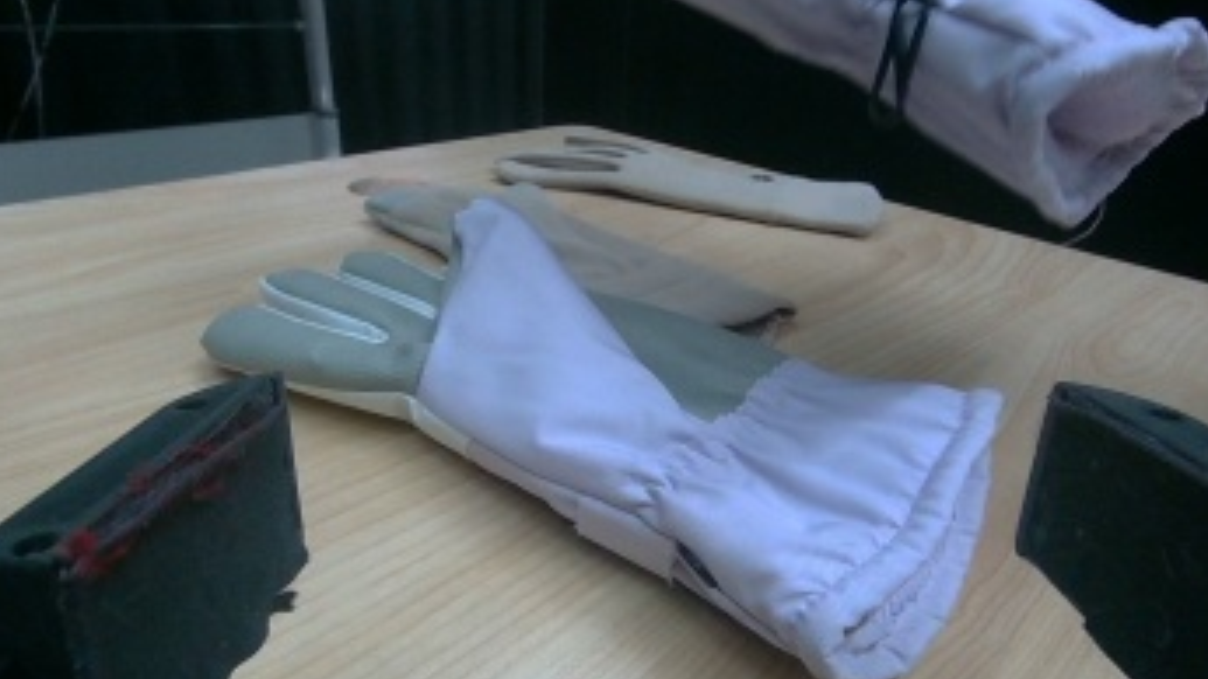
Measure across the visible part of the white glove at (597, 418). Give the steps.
True span ≈ 24.4 cm
Opposite edges: (266, 291), (968, 561)
Apparent span = √((968 − 266)² + (561 − 291)²) = 752 px
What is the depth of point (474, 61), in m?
1.600
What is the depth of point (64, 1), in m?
1.327
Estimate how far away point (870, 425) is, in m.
0.202
